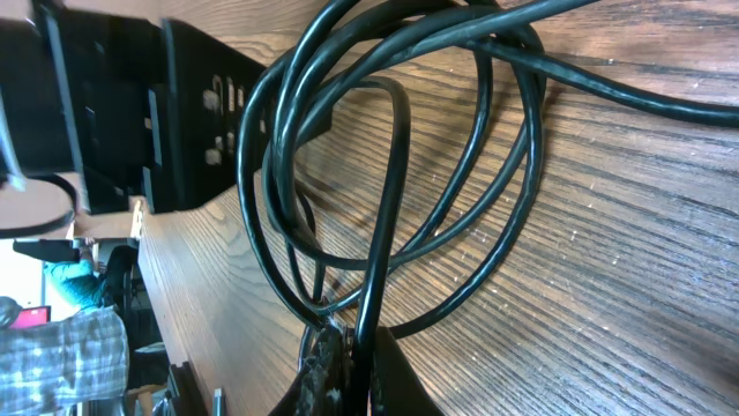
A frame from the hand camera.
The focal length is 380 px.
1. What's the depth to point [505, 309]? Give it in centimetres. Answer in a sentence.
Point [505, 309] sits 13.0cm from the camera.
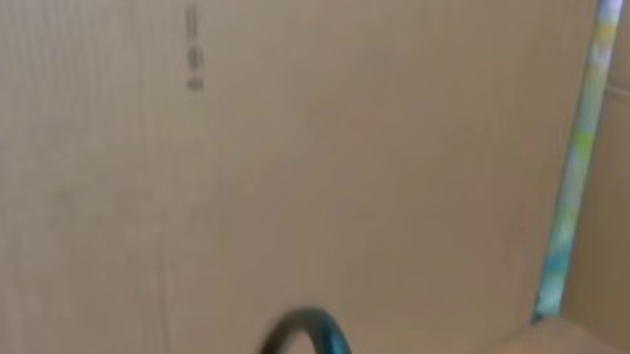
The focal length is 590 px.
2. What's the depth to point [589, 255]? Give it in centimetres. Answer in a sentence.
Point [589, 255] sits 100.8cm from the camera.
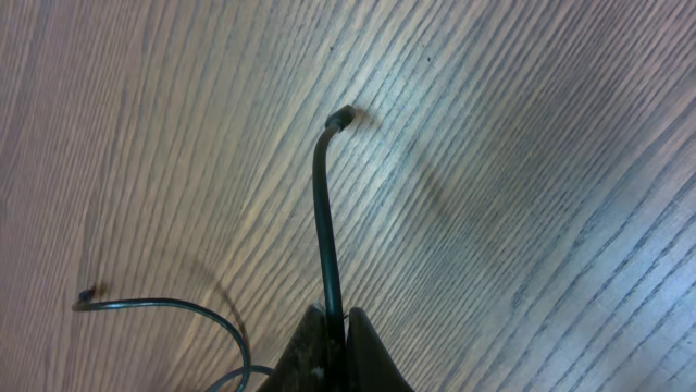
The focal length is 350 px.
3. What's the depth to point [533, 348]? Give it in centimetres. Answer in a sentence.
Point [533, 348] sits 19.6cm from the camera.
